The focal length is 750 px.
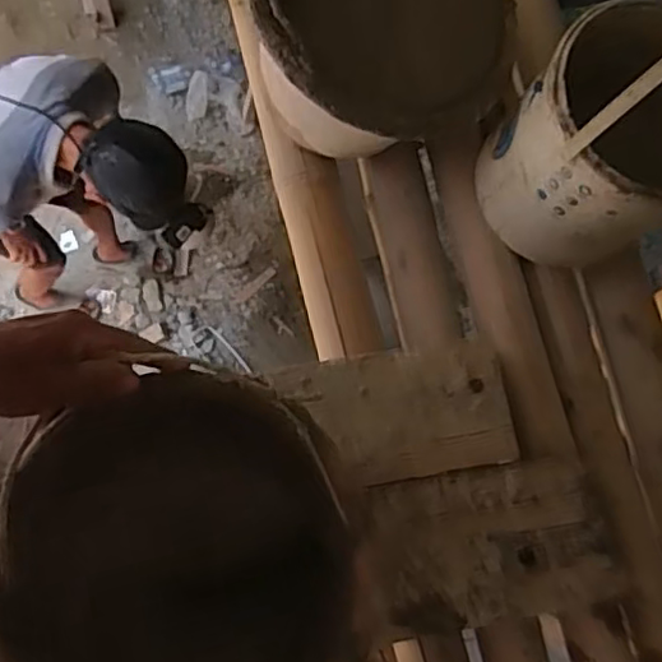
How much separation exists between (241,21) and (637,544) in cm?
69.6

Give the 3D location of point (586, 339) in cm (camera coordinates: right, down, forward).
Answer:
(26.7, 0.9, 80.0)

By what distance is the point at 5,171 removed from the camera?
4.773ft

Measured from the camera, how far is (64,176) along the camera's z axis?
1.565 meters

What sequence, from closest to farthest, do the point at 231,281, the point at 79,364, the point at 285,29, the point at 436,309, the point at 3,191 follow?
the point at 79,364
the point at 285,29
the point at 436,309
the point at 3,191
the point at 231,281

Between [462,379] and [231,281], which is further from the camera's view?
[231,281]

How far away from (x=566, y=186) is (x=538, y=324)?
185 millimetres

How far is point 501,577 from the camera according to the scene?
0.670 m

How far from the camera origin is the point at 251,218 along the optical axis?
2.899 meters

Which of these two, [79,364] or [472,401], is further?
[472,401]

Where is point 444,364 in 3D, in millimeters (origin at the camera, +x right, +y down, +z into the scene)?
(103, 30, 691)

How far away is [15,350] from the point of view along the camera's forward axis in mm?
437

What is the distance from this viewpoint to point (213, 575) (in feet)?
1.806

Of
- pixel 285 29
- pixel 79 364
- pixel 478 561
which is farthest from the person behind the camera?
pixel 478 561

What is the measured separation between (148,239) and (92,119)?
123.2 centimetres

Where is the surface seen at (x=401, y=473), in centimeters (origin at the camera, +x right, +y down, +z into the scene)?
(6.2, 12.7, 67.3)

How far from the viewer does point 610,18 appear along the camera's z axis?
641 mm

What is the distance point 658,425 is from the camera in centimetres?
79.2

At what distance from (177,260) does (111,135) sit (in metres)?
1.418

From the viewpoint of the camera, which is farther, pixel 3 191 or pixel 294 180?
pixel 3 191

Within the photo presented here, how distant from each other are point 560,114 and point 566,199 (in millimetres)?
82

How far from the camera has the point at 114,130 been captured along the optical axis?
54.66 inches

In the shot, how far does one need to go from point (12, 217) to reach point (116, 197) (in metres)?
0.243
